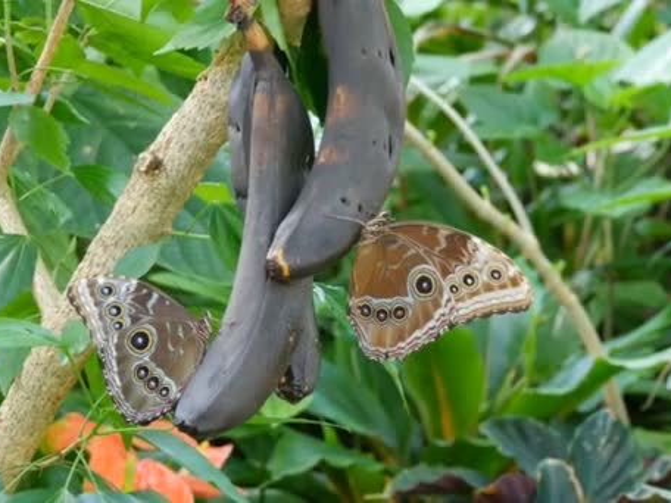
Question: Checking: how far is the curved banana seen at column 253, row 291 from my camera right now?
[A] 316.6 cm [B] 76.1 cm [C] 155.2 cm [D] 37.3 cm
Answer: B

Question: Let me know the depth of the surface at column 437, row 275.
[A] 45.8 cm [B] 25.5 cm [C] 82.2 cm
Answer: C

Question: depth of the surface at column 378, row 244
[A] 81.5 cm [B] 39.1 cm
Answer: A

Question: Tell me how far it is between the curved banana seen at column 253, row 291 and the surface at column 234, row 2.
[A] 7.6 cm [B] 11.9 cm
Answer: B

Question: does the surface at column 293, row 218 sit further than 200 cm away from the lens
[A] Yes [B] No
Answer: B

